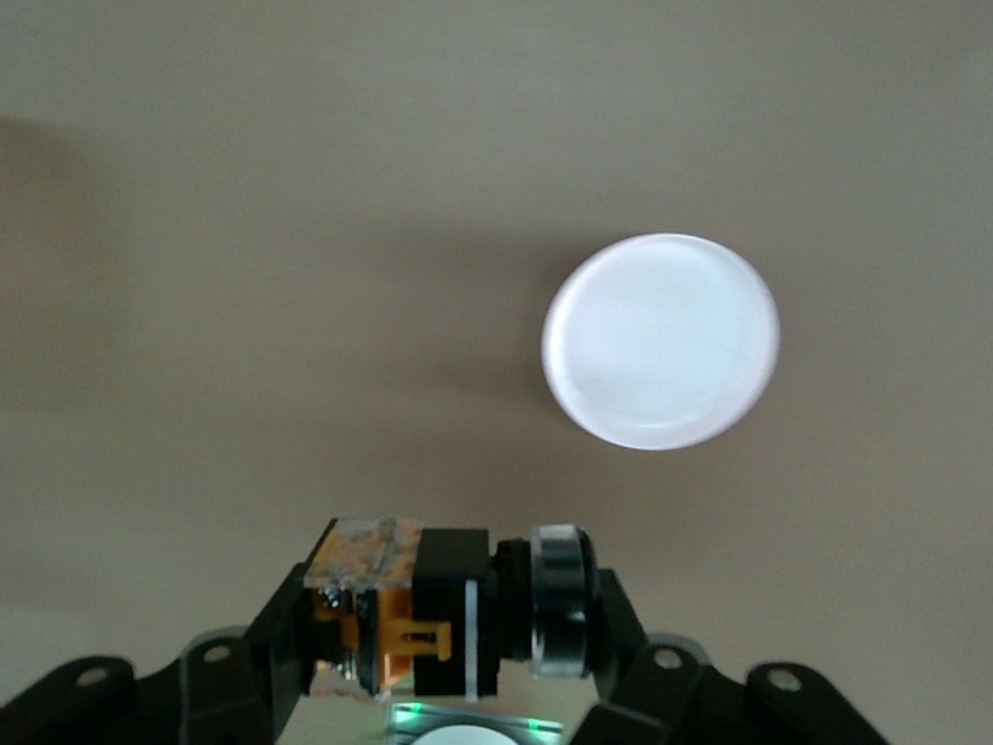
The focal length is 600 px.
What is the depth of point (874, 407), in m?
0.520
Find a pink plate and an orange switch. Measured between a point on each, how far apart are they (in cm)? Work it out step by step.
Pink plate: at (660, 343), depth ≈ 50.9 cm
Orange switch: at (396, 640), depth ≈ 12.7 cm
Gap across the image ≈ 17.8 cm
Depth gap = 50.9 - 12.7 = 38.2 cm
Distance = √(gap across the image² + depth gap²) = √(17.8² + 38.2²) = 42.1 cm
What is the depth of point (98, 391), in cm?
55.4
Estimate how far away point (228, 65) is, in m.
0.453
